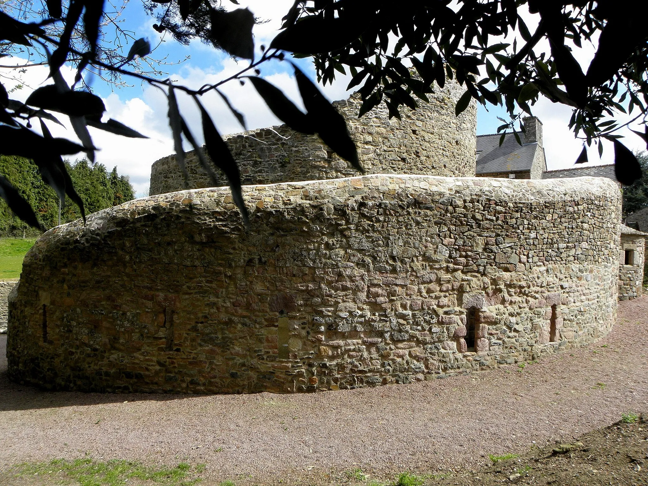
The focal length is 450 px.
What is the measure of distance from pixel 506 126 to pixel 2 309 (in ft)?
50.0

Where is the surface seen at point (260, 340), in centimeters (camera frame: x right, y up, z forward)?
(-86, -133, 608)

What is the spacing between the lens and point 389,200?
622cm

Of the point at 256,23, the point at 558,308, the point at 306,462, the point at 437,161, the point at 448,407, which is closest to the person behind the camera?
the point at 256,23

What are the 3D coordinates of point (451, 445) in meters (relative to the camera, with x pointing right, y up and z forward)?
(1.35, -2.15, 4.75)

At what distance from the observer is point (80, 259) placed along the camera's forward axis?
21.5 ft

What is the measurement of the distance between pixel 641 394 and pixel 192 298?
6263 mm

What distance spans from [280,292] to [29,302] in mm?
4348

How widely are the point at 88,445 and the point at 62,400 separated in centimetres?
175

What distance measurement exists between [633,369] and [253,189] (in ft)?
21.5

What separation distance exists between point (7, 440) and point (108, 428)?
1.11m

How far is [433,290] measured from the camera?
642cm

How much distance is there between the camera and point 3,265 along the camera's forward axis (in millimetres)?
18625

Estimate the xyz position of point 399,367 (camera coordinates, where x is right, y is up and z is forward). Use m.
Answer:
(1.06, -1.75, 6.29)

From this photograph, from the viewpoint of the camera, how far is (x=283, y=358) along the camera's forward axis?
6.08 meters

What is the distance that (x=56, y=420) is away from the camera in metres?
5.61

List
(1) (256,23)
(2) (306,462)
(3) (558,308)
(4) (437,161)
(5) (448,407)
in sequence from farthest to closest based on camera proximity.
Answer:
(4) (437,161)
(3) (558,308)
(5) (448,407)
(2) (306,462)
(1) (256,23)

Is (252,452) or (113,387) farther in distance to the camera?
(113,387)

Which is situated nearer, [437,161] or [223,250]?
[223,250]

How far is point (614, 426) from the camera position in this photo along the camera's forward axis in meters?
4.73

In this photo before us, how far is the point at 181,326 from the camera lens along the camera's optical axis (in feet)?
20.3

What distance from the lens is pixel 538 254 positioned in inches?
282

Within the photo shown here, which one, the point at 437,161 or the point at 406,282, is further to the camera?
the point at 437,161
